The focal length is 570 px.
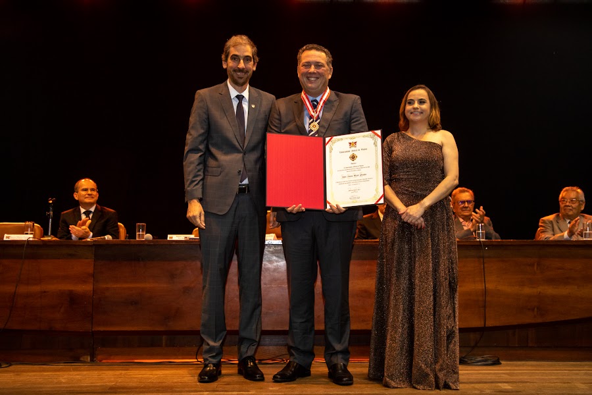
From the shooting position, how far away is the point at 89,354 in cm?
377

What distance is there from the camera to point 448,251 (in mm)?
2799

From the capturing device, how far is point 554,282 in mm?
3885

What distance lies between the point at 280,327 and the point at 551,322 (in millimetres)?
1844

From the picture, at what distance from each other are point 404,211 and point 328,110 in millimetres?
649

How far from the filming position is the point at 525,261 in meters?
3.89

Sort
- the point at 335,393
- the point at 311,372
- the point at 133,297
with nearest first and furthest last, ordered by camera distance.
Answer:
the point at 335,393
the point at 311,372
the point at 133,297

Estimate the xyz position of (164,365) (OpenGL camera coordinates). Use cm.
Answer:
(-83, -106, -358)

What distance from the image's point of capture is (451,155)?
2846 mm

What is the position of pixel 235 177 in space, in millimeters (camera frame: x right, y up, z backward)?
(-304, 100, -2844)

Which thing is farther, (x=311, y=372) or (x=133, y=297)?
(x=133, y=297)

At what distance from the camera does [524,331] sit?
4.07m

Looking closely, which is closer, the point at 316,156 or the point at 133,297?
the point at 316,156

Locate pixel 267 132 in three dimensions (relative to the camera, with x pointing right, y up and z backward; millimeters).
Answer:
(-143, 324, -2844)

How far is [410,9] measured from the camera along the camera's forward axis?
6551 millimetres

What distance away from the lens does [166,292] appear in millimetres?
3713

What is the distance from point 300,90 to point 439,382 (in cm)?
433

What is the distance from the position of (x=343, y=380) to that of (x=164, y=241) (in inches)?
61.7

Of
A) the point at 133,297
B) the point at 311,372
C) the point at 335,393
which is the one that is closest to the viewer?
the point at 335,393

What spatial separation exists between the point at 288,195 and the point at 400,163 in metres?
0.60

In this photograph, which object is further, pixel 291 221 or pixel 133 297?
pixel 133 297

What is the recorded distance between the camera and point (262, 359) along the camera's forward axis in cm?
379

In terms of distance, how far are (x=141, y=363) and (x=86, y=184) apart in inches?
79.5
